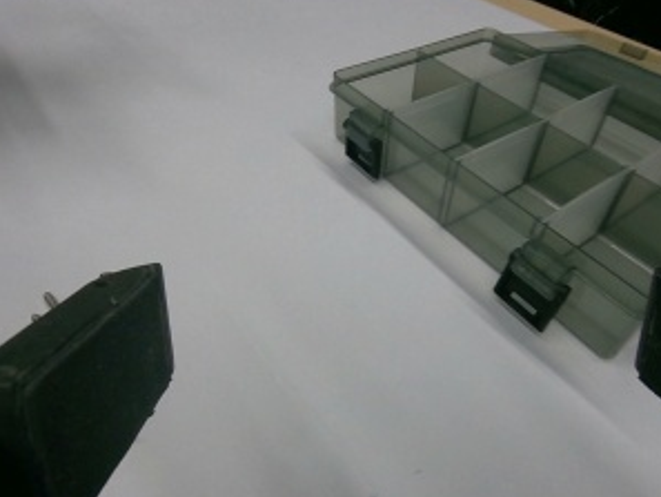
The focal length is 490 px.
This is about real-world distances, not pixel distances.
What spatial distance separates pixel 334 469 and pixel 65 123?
26.7cm

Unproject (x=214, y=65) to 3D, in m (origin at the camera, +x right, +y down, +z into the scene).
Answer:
(-0.085, -0.135, 0.365)

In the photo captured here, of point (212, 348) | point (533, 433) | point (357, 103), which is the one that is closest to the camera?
point (533, 433)

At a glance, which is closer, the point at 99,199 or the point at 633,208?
the point at 633,208

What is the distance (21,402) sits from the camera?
5.5cm

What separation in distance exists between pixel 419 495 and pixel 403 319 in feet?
0.229

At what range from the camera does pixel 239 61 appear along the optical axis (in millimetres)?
371

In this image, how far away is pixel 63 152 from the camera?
11.28 inches

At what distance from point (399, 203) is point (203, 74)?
192mm

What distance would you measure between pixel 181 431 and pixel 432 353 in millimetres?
97

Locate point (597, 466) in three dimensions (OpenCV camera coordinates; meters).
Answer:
(0.091, 0.075, 0.158)

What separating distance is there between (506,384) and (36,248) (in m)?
0.217

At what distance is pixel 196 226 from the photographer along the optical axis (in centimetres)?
24.3

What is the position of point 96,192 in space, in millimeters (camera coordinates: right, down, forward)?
(-122, -29, 261)

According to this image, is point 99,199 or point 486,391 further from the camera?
point 99,199

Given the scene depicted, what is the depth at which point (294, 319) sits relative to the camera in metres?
0.203

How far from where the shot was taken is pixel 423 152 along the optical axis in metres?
0.227

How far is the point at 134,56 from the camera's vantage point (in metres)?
0.374

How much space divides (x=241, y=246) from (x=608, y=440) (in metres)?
0.171

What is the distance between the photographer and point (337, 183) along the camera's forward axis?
0.267m

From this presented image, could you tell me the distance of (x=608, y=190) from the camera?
0.676 ft

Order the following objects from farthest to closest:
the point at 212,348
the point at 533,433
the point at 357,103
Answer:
the point at 357,103 > the point at 212,348 > the point at 533,433

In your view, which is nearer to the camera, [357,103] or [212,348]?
[212,348]
